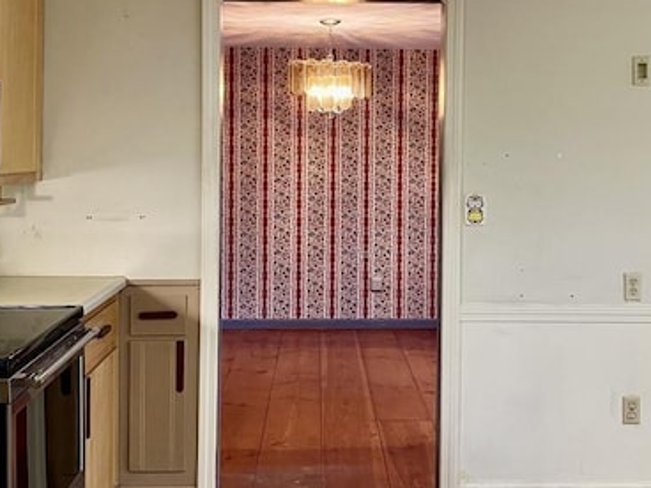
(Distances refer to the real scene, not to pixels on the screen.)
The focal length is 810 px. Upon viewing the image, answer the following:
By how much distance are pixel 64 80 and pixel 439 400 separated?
1.92m

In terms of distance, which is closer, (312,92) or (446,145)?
(446,145)

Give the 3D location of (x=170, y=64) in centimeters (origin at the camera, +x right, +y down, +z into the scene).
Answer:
(-60, -70, 314)

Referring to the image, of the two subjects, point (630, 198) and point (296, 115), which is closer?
point (630, 198)

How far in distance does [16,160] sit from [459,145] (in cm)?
163

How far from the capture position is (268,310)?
637 cm

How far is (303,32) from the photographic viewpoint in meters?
5.28

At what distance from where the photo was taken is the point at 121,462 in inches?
130

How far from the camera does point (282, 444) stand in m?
3.91

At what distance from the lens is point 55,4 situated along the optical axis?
10.2ft

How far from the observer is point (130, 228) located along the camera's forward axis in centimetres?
322

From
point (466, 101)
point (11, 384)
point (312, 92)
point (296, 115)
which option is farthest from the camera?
point (296, 115)

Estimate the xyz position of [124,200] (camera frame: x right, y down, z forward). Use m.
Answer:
(-0.78, -0.17, 3.20)

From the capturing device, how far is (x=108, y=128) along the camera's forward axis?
10.4 feet

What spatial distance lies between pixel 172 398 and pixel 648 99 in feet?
7.22

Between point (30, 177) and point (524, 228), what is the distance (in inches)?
74.5

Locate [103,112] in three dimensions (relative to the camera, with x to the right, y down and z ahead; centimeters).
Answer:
(-86, -51, 316)

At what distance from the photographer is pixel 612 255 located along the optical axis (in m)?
3.17

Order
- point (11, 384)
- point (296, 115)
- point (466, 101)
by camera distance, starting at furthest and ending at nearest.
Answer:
1. point (296, 115)
2. point (466, 101)
3. point (11, 384)

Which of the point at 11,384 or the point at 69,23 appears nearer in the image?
the point at 11,384

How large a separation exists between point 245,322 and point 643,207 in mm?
3799

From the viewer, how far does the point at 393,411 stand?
4454 millimetres

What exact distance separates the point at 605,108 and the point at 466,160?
58cm
